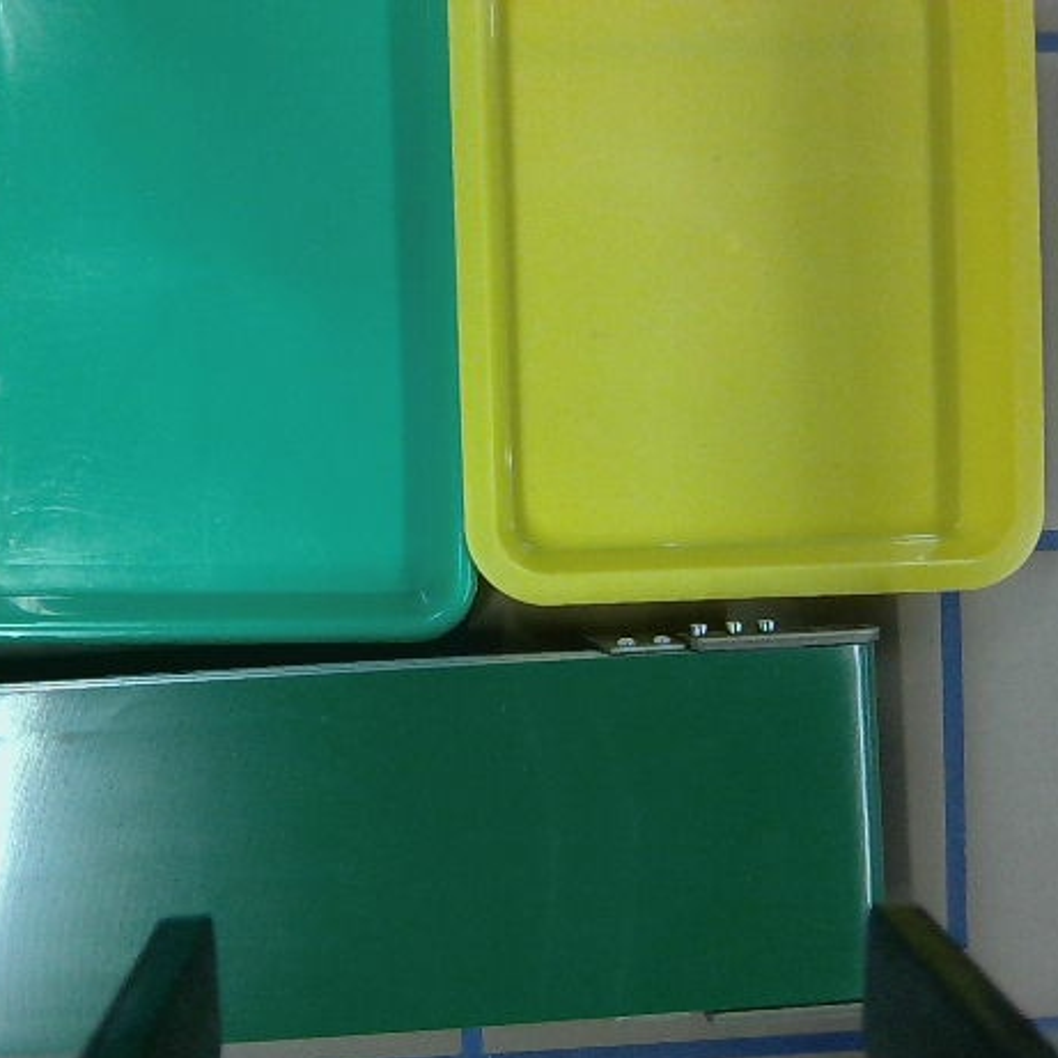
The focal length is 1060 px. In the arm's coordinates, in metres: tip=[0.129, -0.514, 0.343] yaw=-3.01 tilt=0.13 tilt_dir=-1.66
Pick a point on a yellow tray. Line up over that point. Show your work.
Yellow tray: at (753, 251)
Spot straight below the gripper: (467, 717)
Error right in the image ~ 0.141 m
Error up in the image ~ 0.212 m
Image right, in the arm's axes = (cos(yaw), sin(yaw)) = (cos(-3.01), sin(-3.01)) = (-0.991, -0.131)
Image up, in the arm's axes = (-sin(yaw), cos(yaw)) = (0.131, -0.991)
Move = error right * image right + error up * image up = 0.141 * (-0.991, -0.131) + 0.212 * (0.131, -0.991) = (-0.112, -0.229) m
Goal = tip + move = (0.129, -0.514) + (-0.112, -0.229) = (0.017, -0.743) m
Distance to move = sqrt((-0.112)**2 + (-0.229)**2) = 0.255 m
Lined up already (within 0.02 m)? 0.255 >= 0.02, so no
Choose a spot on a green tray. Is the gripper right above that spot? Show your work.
Green tray: at (182, 402)
Spot straight below the gripper: (467, 717)
Error right in the image ~ -0.130 m
Error up in the image ~ 0.141 m
Image right, in the arm's axes = (cos(yaw), sin(yaw)) = (cos(-3.01), sin(-3.01)) = (-0.991, -0.131)
Image up, in the arm's axes = (-sin(yaw), cos(yaw)) = (0.131, -0.991)
Move = error right * image right + error up * image up = -0.130 * (-0.991, -0.131) + 0.141 * (0.131, -0.991) = (0.147, -0.123) m
Goal = tip + move = (0.129, -0.514) + (0.147, -0.123) = (0.276, -0.637) m
Distance to move = sqrt(0.147**2 + (-0.123)**2) = 0.192 m
Lined up (within 0.02 m)? 0.192 >= 0.02, so no
